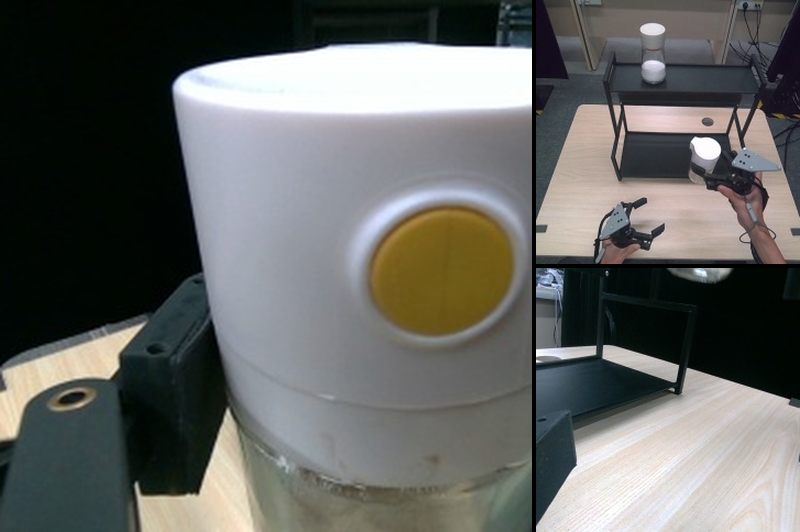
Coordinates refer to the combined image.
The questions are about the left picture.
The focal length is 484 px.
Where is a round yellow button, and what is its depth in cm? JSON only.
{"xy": [444, 271], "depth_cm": 4.9}
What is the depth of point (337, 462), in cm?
6.3
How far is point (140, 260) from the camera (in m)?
1.36
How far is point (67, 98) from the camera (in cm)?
112.1
